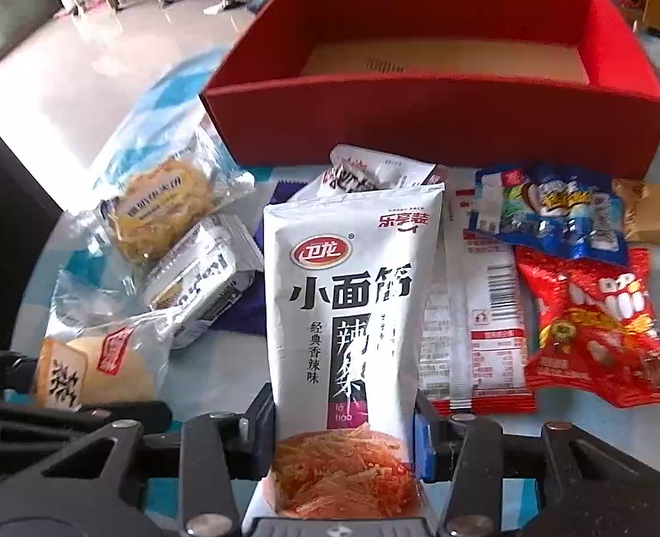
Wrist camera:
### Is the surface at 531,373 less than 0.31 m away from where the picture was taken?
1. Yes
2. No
1

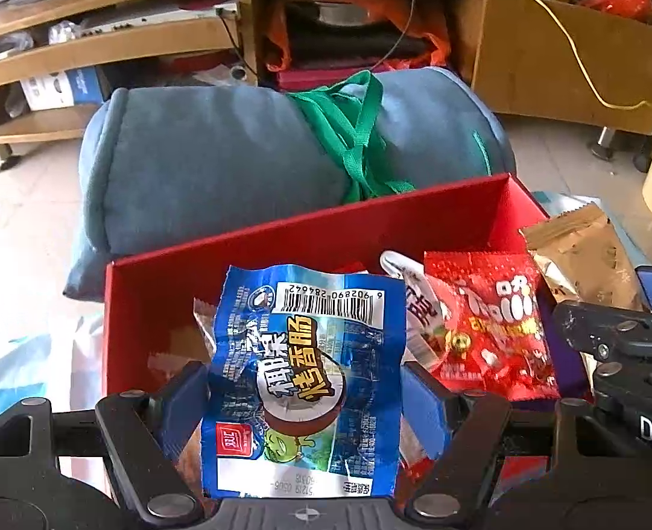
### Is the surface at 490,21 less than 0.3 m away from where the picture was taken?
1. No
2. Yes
1

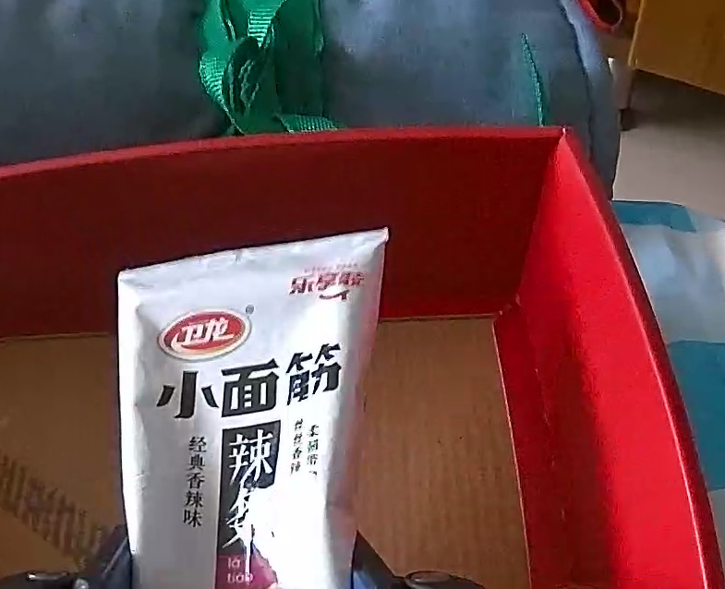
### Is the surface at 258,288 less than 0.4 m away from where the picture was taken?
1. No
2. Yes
2

